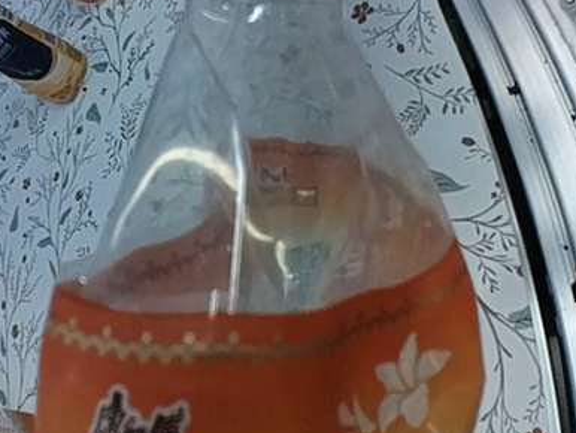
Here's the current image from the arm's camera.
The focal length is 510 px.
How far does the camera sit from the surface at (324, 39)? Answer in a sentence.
From the lens, the surface at (324, 39) is about 2.6 in away.
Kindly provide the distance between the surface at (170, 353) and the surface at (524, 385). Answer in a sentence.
In the real scene, the surface at (170, 353) and the surface at (524, 385) are separated by 10.4 in, point to point.
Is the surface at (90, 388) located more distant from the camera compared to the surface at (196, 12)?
nope
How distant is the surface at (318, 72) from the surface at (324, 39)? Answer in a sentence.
A straight line from the surface at (324, 39) to the surface at (318, 72) would be 0.2 in long.
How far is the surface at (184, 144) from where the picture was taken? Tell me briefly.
The depth of the surface at (184, 144) is 2.3 in.
